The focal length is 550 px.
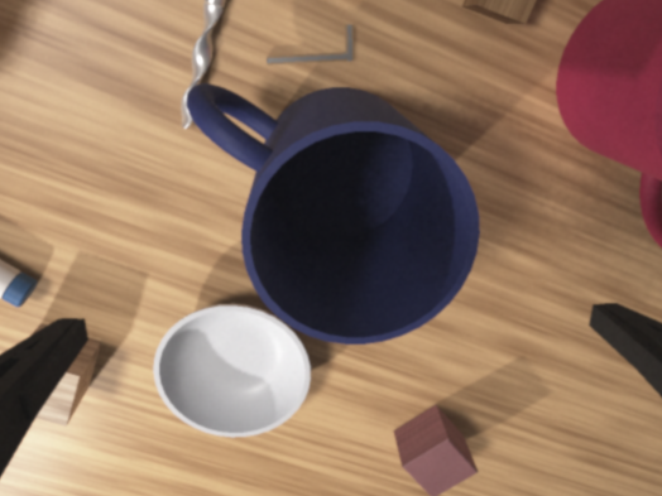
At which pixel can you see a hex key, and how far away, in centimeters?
(318, 56), 26.1 centimeters

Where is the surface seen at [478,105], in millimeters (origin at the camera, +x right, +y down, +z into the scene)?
(73, -71, 278)

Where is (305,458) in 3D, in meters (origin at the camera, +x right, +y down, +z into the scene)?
(-0.017, 0.138, 0.357)

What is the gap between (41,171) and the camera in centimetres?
27.7

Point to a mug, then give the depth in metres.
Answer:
[345,212], 0.291 metres

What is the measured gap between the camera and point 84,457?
347 millimetres

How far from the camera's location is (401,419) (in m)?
0.349

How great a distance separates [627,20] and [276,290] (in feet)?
0.589

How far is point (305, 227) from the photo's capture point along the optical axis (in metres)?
0.292

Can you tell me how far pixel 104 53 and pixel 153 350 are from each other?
0.166m

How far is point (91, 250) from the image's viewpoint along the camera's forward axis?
29.4 cm

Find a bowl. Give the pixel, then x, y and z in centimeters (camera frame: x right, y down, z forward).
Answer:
[231, 370], at (-5.9, 7.3, 32.3)

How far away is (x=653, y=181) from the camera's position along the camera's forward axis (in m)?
0.273

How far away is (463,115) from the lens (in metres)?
0.279

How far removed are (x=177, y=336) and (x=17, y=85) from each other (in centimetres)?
15.0

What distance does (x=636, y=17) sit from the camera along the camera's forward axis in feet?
0.738
